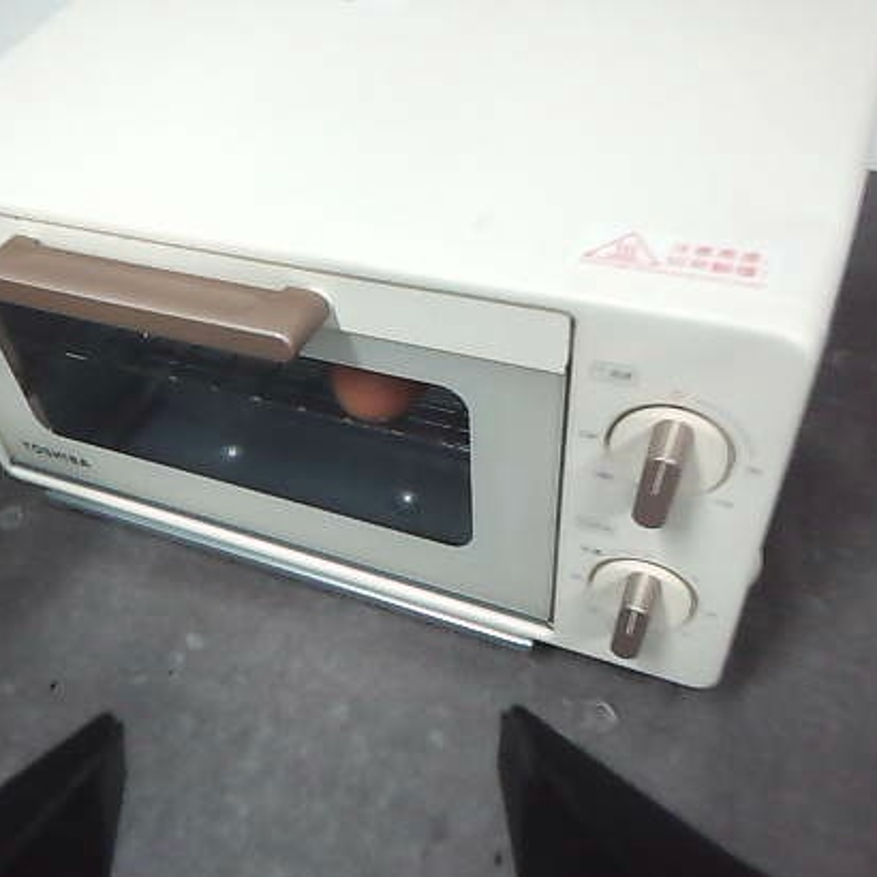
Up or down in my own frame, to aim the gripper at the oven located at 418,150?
Move the gripper up.
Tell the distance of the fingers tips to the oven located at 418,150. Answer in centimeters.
About 26.5 centimeters straight-line.
